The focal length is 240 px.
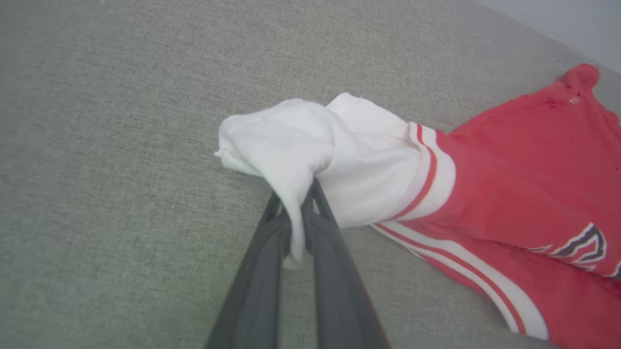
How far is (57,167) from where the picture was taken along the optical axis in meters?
0.119

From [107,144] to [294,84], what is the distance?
0.390 ft

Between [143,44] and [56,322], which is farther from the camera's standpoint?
[143,44]

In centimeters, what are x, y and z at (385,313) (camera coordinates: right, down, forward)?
(4.4, 8.5, 13.4)

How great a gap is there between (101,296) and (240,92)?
132 millimetres

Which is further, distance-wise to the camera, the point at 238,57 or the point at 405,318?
the point at 238,57

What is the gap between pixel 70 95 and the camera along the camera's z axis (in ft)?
0.440

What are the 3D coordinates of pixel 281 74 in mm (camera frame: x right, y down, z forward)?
(-20, -67, 172)

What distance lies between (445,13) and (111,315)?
1.281 feet

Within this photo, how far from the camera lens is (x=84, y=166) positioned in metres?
0.121

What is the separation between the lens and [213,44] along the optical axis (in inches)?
6.68

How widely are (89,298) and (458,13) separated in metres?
0.417

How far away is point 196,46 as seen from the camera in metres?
0.166

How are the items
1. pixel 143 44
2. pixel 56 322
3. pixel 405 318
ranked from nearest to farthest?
1. pixel 56 322
2. pixel 405 318
3. pixel 143 44

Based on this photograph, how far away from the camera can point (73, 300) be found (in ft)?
0.340

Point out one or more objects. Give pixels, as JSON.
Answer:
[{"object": "bunched white sleeve", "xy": [310, 141]}]

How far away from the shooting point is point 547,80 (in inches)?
10.17

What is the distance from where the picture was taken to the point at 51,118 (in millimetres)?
127
